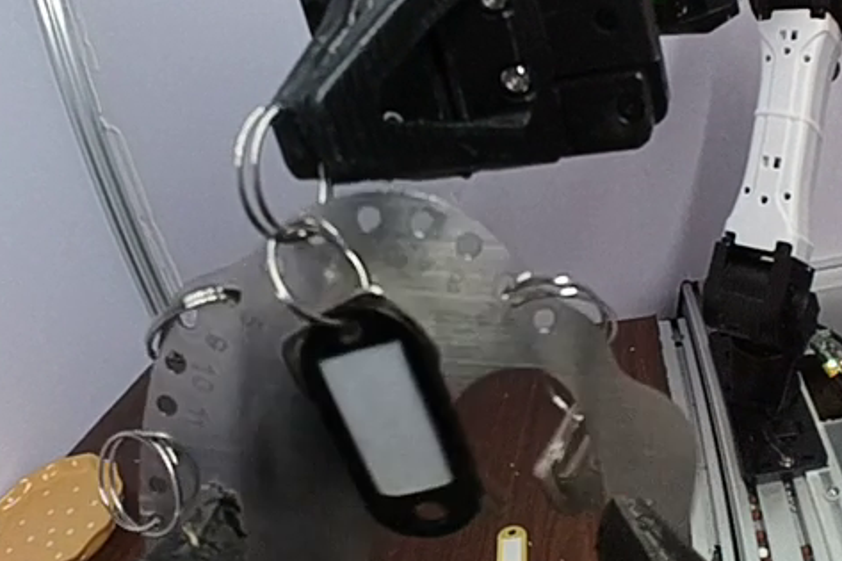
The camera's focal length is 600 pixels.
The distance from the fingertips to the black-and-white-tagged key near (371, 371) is 1.3 in.
